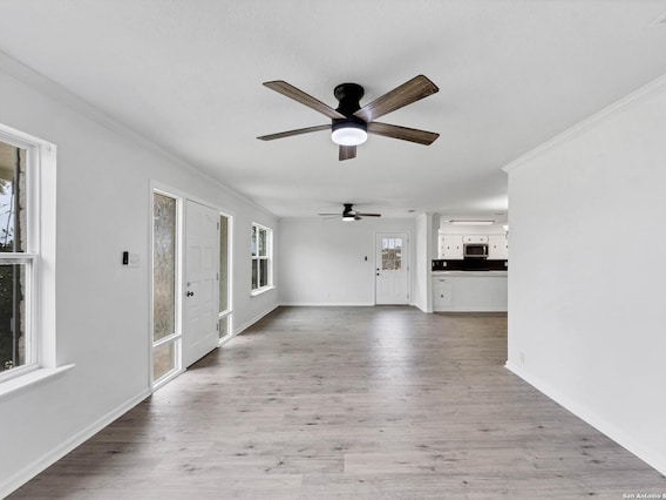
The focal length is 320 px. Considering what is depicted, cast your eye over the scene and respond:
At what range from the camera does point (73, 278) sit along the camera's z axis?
230 centimetres

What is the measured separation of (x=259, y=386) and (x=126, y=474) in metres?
1.40

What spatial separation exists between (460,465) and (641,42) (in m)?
2.54

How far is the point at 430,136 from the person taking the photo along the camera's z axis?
2.05 meters

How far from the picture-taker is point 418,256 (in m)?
8.00

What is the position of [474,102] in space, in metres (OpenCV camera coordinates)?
(0.97, -1.00, 2.16)

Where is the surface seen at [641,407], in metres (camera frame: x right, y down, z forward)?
(2.01, 1.02, 2.00)

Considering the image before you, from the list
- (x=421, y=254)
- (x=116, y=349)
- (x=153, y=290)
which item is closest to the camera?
(x=116, y=349)

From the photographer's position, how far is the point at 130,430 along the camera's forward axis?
252cm

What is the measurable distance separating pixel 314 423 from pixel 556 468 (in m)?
1.65

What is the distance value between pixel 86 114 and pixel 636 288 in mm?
3961

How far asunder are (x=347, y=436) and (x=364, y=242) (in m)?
6.40

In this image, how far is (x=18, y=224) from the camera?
2.06 meters

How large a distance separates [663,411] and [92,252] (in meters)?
3.94

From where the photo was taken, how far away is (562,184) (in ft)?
9.16

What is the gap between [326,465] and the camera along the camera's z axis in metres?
2.05

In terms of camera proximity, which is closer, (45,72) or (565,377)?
(45,72)

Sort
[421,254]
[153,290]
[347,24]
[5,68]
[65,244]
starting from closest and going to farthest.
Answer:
[347,24] < [5,68] < [65,244] < [153,290] < [421,254]

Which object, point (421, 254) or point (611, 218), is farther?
point (421, 254)

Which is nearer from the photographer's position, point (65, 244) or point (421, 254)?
point (65, 244)

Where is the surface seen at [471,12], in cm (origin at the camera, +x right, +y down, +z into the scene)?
(60, -102, 136)

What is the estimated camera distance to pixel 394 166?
370 cm

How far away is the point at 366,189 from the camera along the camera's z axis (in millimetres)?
4960
